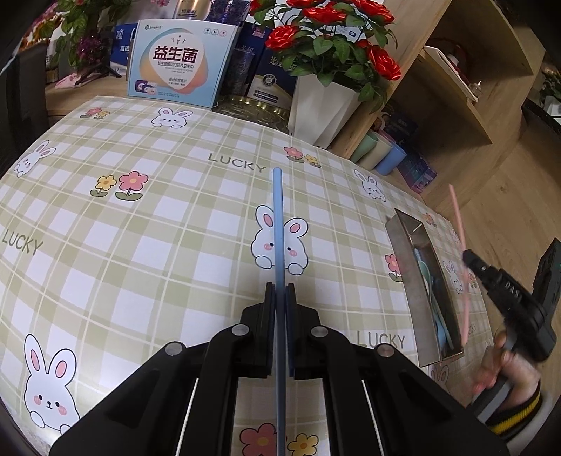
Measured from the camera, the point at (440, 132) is 59.9 cm away.
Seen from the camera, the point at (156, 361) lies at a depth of 5.3 cm.
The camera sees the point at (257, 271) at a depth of 22.2 cm.
